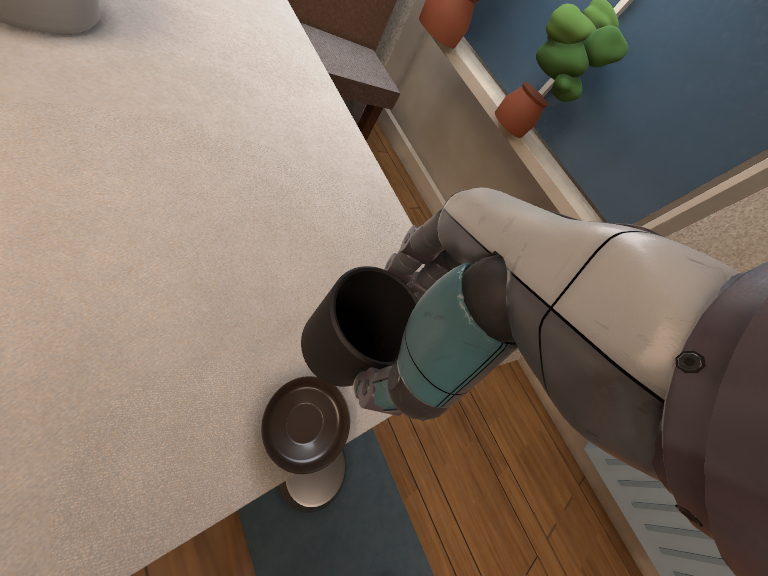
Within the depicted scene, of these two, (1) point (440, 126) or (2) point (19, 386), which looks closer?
(2) point (19, 386)

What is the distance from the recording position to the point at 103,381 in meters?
0.443

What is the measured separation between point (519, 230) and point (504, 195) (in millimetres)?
38

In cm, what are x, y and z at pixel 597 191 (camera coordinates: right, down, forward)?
(106.7, -48.2, 145.1)

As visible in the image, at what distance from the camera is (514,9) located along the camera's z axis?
1575mm

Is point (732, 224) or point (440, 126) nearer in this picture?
point (732, 224)

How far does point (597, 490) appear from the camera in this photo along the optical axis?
74.10 inches

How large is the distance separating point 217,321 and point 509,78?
1974mm

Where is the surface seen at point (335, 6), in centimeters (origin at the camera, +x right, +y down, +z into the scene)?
(-28.9, -167.9, 173.2)

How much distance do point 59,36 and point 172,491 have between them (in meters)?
1.027

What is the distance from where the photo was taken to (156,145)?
0.669 metres

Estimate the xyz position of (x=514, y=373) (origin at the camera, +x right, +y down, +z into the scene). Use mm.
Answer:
(927, 607, 2062)

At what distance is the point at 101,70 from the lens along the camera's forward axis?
69.1cm

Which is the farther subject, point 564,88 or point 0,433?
point 564,88

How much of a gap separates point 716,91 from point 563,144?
529 millimetres

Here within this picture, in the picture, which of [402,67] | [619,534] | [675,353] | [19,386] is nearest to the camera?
[675,353]

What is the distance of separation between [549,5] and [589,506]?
285.0cm

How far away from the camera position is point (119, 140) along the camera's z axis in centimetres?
63.2

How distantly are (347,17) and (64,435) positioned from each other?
236.7 centimetres

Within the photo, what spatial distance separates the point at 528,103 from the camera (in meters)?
1.363

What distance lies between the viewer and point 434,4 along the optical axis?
151.7 cm

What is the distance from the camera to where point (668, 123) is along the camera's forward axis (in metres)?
1.220

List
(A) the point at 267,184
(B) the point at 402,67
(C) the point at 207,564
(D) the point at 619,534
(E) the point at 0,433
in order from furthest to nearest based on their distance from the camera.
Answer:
(B) the point at 402,67, (D) the point at 619,534, (C) the point at 207,564, (A) the point at 267,184, (E) the point at 0,433
